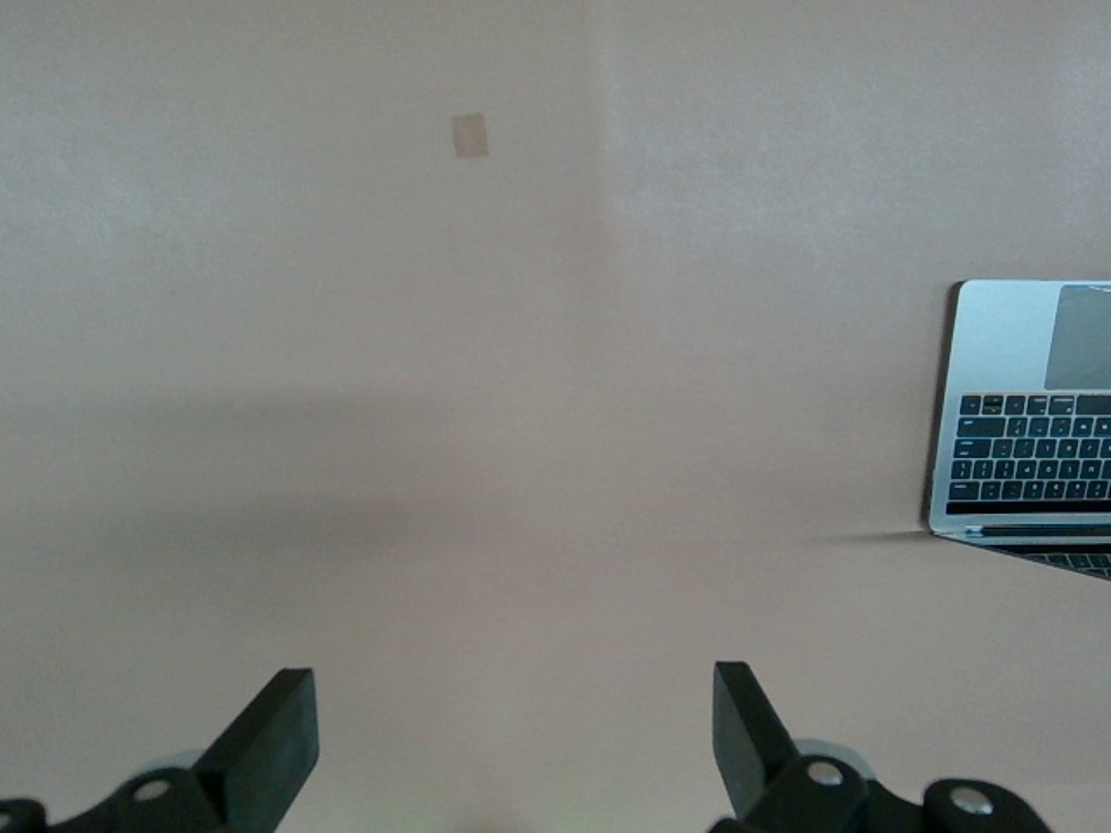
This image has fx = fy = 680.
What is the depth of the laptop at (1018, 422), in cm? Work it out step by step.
True span: about 23.3 cm
Edge pixels: (1018, 280), (1018, 554)
Apparent span = 554 - 280 = 274 px
Depth = focal length * true span / apparent span = 680 * 23.3 / 274 = 57.8 cm
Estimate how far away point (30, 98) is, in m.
0.469
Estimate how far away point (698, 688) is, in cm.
59.2
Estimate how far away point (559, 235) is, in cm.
50.6
